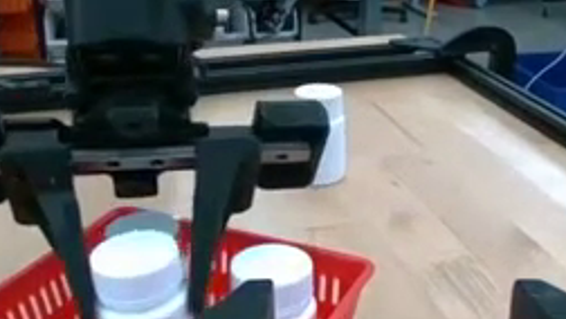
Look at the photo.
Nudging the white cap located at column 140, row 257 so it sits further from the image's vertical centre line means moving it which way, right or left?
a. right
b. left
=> b
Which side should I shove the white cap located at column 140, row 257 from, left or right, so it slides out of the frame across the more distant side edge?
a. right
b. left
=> b
